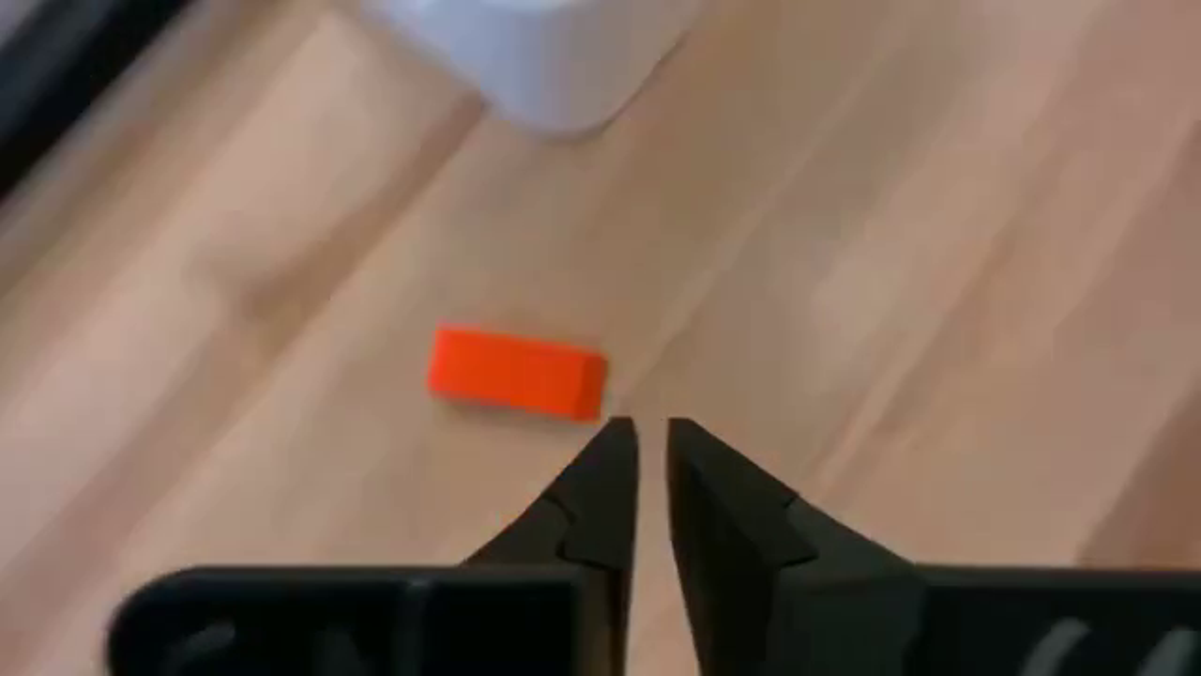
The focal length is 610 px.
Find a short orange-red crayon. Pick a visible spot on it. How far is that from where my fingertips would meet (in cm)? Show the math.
Where the fingertips would meet: at (661, 449), depth ≈ 11.0 cm
Short orange-red crayon: at (516, 370), depth ≈ 18.1 cm
Ahead = object depth - fingertip depth = 18.1 - 11.0 = 7.1 cm
Right of the fingertips ≈ -3.6 cm
Down from the fingertips ≈ -1.1 cm
Distance = √(ahead² + right² + down²) = √(7.1² + (-3.6)² + (-1.1)²) = 8.0 cm
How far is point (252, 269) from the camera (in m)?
0.185
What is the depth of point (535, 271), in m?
0.185
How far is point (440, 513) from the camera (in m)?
0.178
